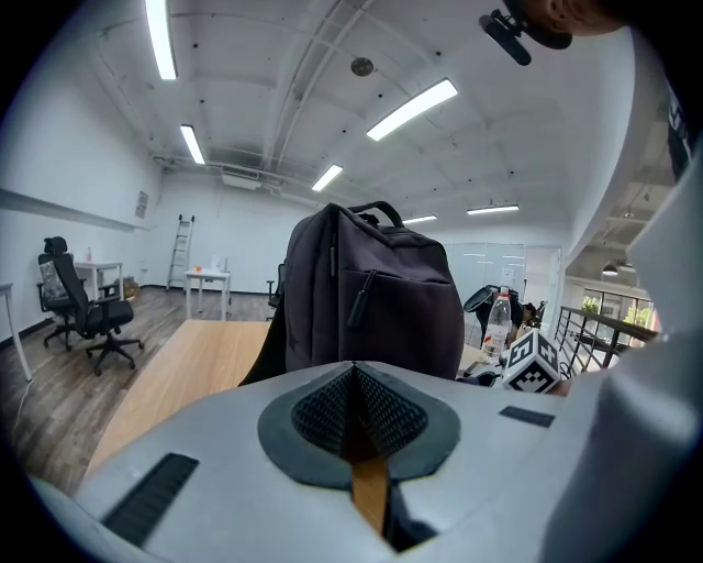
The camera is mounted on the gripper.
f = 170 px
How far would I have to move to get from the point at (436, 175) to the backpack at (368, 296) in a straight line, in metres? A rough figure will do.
4.79 metres

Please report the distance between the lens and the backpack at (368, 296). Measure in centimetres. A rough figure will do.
16 centimetres

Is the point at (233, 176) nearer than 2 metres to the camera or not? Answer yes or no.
No

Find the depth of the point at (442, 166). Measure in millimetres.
3146 millimetres

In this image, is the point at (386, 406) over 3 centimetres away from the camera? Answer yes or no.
Yes

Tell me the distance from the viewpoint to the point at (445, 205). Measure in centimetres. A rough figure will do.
488 centimetres

